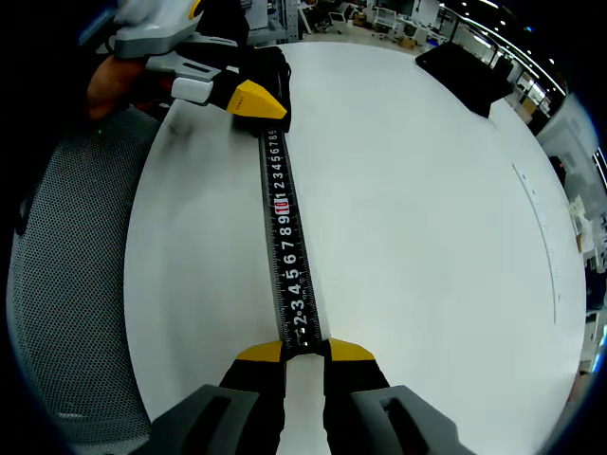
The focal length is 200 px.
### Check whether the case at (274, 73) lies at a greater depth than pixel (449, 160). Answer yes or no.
No.

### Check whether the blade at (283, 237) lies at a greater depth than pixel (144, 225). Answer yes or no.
No.

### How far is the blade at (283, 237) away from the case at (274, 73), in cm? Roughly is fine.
16 centimeters.

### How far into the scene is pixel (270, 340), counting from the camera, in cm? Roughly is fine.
13 centimeters.

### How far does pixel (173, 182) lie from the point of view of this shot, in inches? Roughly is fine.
7 inches.

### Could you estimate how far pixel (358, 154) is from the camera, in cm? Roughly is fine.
17 centimeters.

